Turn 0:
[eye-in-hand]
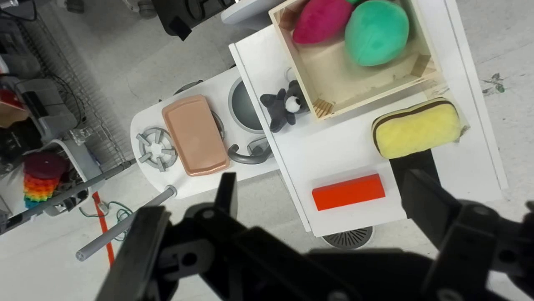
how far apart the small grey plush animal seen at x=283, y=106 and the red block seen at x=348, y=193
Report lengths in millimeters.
Roughly 144 millimeters in a straight line.
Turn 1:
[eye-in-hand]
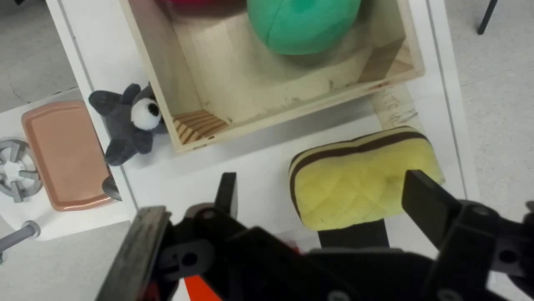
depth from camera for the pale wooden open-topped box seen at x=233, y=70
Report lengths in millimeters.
The camera is 218 millimeters from the pale wooden open-topped box seen at x=233, y=70.
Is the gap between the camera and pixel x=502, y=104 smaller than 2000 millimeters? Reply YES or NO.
YES
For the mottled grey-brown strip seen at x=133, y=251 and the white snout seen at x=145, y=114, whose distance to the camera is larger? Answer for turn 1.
Probably the white snout.
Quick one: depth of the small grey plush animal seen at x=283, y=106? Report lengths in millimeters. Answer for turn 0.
The depth is 386 millimeters.
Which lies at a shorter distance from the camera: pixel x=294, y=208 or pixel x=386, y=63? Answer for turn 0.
That would be pixel x=386, y=63.
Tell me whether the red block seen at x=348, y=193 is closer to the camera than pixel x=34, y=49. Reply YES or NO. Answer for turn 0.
YES
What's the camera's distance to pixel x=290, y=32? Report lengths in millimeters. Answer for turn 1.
It's roughly 159 millimeters from the lens.
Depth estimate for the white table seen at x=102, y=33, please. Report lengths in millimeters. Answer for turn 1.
Around 226 millimeters.
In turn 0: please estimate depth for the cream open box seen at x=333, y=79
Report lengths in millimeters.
Maybe 385 millimeters.
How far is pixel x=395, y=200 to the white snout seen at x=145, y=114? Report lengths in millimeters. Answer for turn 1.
Approximately 157 millimeters.
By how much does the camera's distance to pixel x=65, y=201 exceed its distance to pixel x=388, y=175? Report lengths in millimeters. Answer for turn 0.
973 millimeters.
